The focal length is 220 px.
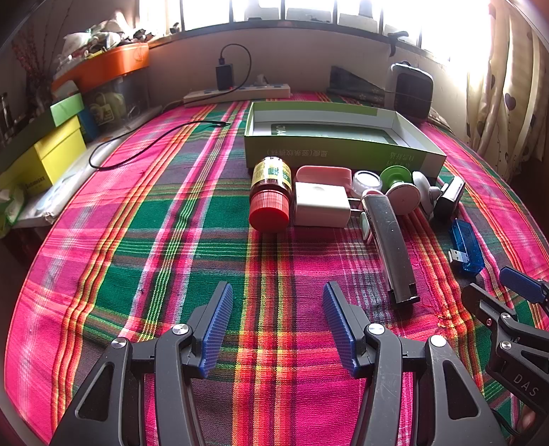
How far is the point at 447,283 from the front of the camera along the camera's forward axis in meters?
0.12

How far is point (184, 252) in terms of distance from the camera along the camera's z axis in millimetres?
145

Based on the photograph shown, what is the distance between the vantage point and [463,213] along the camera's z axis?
17.3cm

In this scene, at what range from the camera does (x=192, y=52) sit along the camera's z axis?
0.43m

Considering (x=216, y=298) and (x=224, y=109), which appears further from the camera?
(x=224, y=109)

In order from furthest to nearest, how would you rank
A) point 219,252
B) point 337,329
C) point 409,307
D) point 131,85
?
point 131,85 → point 219,252 → point 409,307 → point 337,329

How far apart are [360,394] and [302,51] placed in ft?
2.16

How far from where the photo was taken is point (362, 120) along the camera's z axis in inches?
12.16

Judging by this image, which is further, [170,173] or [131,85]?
[131,85]

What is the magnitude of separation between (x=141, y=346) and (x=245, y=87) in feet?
1.76

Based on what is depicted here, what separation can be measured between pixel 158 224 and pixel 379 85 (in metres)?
0.66

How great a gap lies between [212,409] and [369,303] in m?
0.11

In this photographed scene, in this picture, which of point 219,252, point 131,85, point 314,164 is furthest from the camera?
point 131,85

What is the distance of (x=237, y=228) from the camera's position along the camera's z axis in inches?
6.33

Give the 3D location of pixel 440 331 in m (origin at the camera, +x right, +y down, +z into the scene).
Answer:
(0.106, 0.068, 0.096)

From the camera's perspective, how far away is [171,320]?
0.11 metres

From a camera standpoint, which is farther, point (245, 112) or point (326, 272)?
point (245, 112)

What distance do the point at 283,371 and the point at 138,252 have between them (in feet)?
0.44

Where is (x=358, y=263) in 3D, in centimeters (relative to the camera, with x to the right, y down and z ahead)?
(5.6, 2.7, 13.7)

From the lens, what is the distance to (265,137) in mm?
191

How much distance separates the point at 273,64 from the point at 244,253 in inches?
21.92

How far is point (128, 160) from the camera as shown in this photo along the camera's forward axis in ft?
0.83

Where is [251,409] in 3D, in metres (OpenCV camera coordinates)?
(-0.011, 0.089, 0.076)
